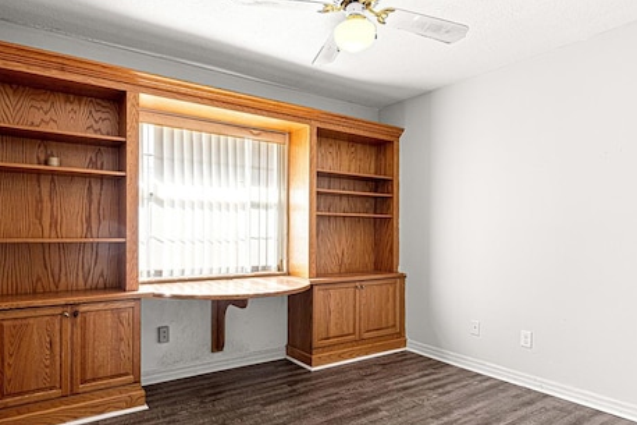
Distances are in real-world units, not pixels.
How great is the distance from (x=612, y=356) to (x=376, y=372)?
162 centimetres

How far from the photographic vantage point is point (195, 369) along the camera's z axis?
3.26 metres

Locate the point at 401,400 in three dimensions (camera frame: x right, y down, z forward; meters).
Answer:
(0.57, 1.31, 2.92)

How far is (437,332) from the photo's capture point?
3958 millimetres

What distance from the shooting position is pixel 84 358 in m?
2.43

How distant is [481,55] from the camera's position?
332cm

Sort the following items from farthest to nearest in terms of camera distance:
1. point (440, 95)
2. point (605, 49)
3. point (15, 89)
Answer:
point (440, 95) → point (605, 49) → point (15, 89)

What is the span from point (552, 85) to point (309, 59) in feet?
6.00

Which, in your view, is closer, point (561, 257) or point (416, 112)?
point (561, 257)

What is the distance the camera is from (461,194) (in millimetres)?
3847

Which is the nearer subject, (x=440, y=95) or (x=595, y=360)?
(x=595, y=360)

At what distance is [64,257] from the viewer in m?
2.70

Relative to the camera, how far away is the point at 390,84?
3919 mm

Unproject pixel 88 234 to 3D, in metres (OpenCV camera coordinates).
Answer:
(-1.61, 0.15, 2.78)

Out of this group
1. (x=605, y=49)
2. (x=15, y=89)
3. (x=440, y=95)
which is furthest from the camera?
(x=440, y=95)

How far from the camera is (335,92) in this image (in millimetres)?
4150

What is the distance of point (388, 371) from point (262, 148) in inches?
87.6

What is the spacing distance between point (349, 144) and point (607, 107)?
212cm

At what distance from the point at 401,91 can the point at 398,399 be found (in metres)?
2.75

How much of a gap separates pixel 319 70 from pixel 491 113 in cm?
149

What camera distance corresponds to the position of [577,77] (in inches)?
123

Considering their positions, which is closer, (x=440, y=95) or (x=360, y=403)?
(x=360, y=403)

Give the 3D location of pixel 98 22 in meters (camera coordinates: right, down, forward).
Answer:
(-1.44, -1.23, 2.64)
